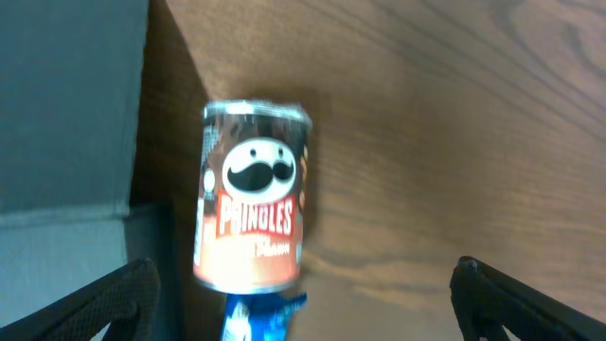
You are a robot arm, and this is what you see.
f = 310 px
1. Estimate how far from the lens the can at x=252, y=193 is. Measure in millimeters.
Roughly 165 mm from the viewpoint.
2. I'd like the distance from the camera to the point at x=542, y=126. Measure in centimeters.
Looks like 27.0 cm.
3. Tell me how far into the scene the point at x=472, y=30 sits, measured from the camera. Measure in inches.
The camera is 10.3 in from the point at x=472, y=30.
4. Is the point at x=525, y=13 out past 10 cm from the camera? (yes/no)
Yes
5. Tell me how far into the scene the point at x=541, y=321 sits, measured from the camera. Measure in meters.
Roughly 0.060 m.
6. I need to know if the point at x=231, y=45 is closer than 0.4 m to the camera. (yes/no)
Yes
